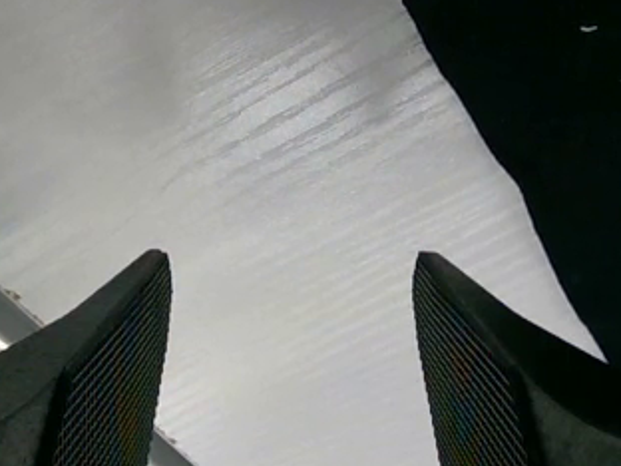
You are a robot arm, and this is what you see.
camera to the spot at x=289, y=54 distance pls
I need it in millimetres. Tell me briefly. The camera is 156 millimeters from the spot at x=289, y=54.
Give me the depth of the spot at x=120, y=10. I need it in millimetres. Tell me briefly. I'd estimate 148 millimeters.
What depth would a depth sensor at the camera report for the spot at x=200, y=38 (millimetres)? Tell me briefly. 153 millimeters or so.
What's the distance from my viewpoint to the spot at x=172, y=421 (millimetres)? Tell me briefly. The camera is 224 millimeters from the spot at x=172, y=421.
I want to know how far the spot at x=582, y=228 is from the camera. I need it in millimetres. Tell me briefly. Around 185 millimeters.
How far into the scene is the spot at x=18, y=124, counting from the camera (millimetres)? Tell me briefly. It's 162 millimeters away.
please estimate depth for the spot at x=275, y=325
I need it in millimetres. Tell me briefly. It's roughly 204 millimeters from the lens.
